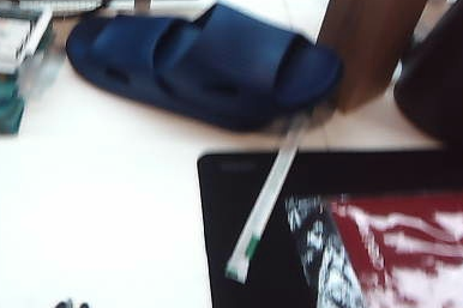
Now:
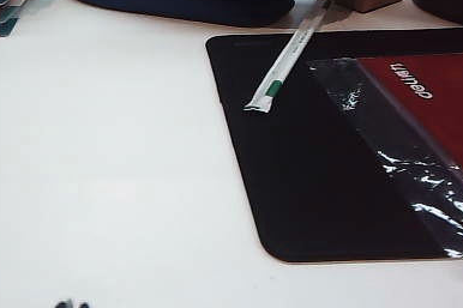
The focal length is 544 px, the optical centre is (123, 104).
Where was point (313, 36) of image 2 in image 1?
[295, 160]
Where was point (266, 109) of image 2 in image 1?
[243, 279]
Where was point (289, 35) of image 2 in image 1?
[272, 157]
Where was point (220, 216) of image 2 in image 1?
out of view
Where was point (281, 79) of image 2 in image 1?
[259, 233]
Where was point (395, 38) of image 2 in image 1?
[367, 166]
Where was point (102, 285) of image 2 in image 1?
out of view
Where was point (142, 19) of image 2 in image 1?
[140, 114]
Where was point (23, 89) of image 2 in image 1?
[35, 226]
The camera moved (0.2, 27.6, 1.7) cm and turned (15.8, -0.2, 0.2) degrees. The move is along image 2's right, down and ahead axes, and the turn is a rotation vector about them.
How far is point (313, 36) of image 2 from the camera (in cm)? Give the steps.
Same point in image 1: (295, 160)
Lens distortion: small
Corrected for the turn = (295, 160) rotated by (-15.8, 0.2, -0.2) degrees = (310, 320)
Parallax in y = 320 − 36 = 284 px
Pixels from centre = 320 − 104 = 216 px
Depth = (focal length × move down − pixels from centre × move ahead) / parallax = (544 × 27.6 − 216 × 1.7) / 284 = (15014.4 − 367.2) / 284 = 14647.2 / 284 = 51.6 cm
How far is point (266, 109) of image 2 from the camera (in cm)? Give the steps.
Same point in image 1: (243, 279)
Lens distortion: small
Corrected for the turn = (243, 279) rotated by (-15.8, 0.2, -0.2) degrees = (263, 466)
Parallax in y = 466 − 109 = 357 px
Pixels from centre = 466 − 104 = 362 px
Depth = (focal length × move down − pixels from centre × move ahead) / parallax = (544 × 27.6 − 362 × 1.7) / 357 = (15014.4 − 615.4) / 357 = 14399 / 357 = 40.3 cm
